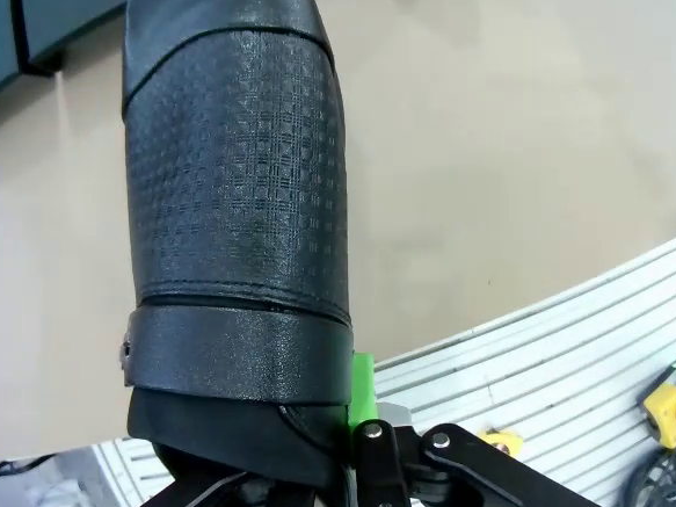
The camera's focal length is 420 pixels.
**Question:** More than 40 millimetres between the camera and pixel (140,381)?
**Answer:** Yep

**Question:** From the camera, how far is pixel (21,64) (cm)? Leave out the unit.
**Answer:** 27.9

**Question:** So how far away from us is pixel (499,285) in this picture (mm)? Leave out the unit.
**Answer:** 316

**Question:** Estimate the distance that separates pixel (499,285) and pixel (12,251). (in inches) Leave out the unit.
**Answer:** 18.1

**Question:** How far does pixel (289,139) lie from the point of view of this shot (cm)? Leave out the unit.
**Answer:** 10.5

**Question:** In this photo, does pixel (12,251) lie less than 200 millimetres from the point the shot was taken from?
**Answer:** Nope

